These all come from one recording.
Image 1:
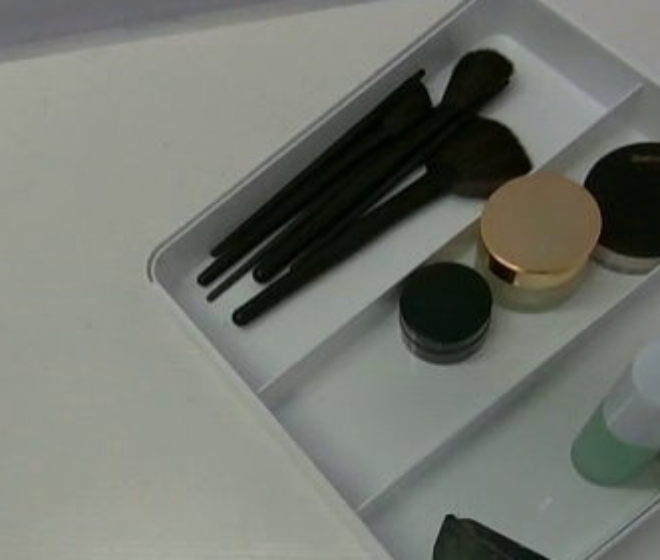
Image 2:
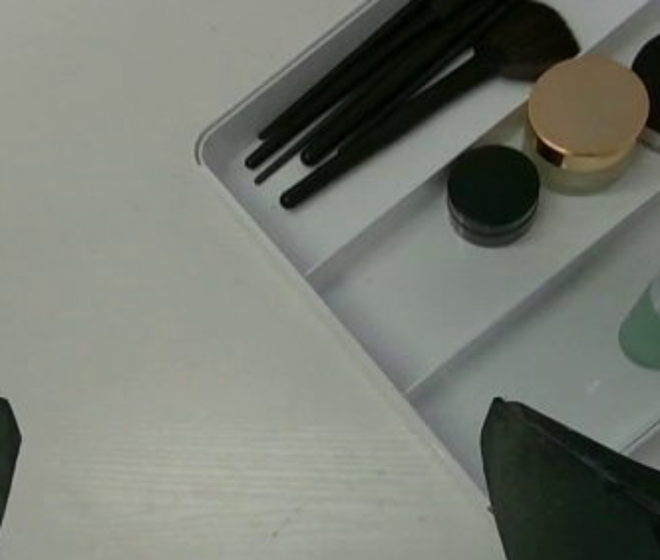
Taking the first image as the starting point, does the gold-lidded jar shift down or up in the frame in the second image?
Up
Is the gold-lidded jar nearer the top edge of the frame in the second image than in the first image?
Yes
